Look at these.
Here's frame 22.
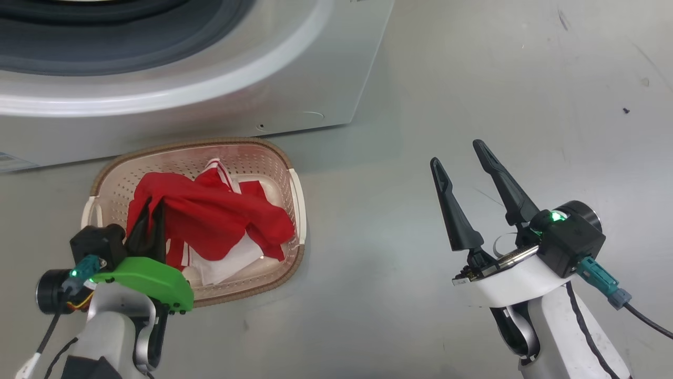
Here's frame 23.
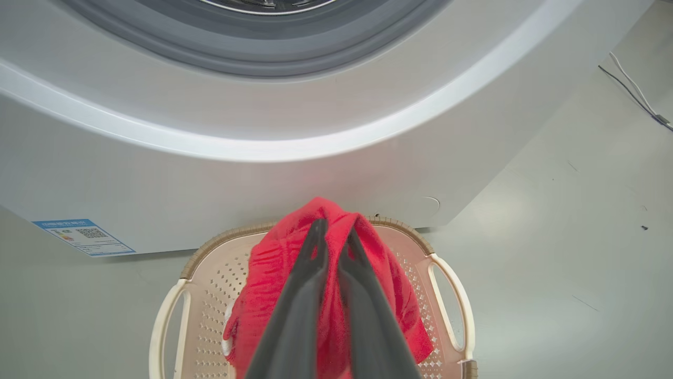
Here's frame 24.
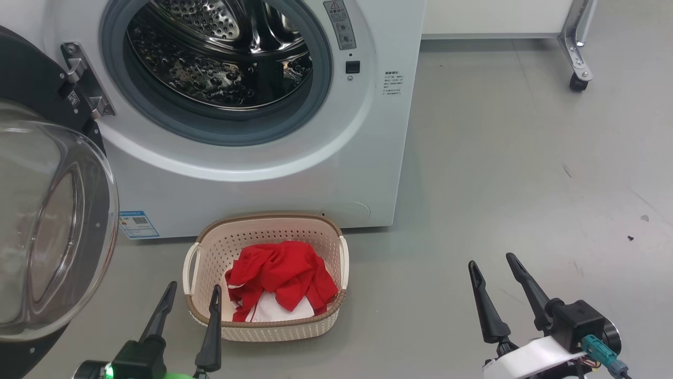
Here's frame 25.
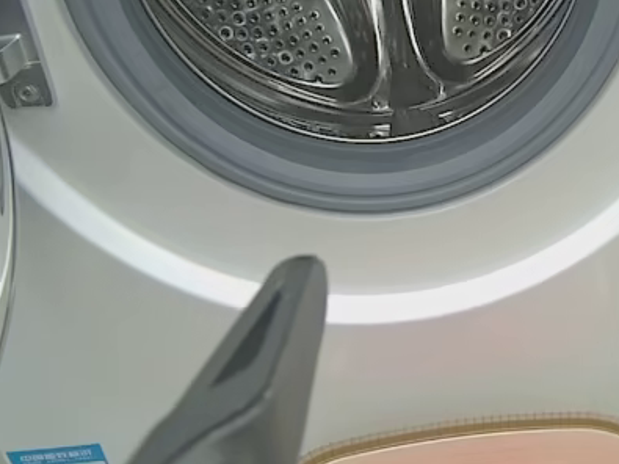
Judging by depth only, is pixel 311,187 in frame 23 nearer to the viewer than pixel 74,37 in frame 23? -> No
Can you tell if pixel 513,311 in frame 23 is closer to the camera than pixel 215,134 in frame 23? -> No
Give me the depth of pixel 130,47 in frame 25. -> Approx. 0.457m
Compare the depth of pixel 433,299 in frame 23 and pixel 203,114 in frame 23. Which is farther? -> Pixel 433,299 in frame 23
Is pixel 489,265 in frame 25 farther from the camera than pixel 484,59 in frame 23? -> Yes
